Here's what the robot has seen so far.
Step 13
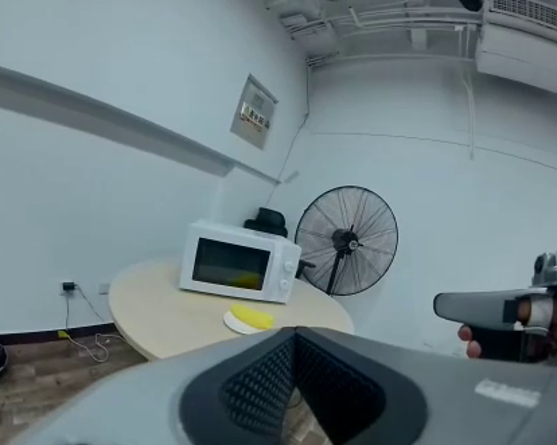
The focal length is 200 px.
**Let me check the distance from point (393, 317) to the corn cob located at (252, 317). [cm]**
153 cm

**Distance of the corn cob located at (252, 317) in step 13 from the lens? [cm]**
61 cm

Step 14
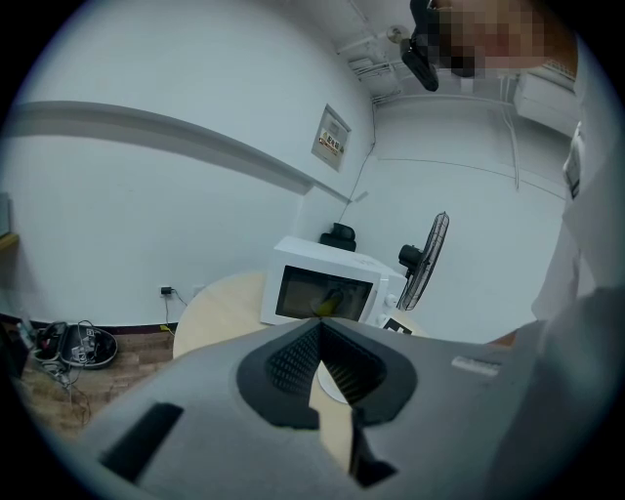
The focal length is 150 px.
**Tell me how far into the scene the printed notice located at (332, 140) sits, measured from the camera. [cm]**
130 cm

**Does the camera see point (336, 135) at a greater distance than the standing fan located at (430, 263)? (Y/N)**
Y

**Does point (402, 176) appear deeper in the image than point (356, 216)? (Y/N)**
N

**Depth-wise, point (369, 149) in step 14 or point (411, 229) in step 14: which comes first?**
Point (411, 229) in step 14

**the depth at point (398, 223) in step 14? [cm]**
149 cm

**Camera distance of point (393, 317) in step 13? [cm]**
153 cm

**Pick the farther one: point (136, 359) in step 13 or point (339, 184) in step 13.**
Point (339, 184) in step 13

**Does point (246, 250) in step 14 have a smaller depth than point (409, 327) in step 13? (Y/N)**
Y

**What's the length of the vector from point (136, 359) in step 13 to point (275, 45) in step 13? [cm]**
285 cm

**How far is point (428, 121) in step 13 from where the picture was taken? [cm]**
152 cm

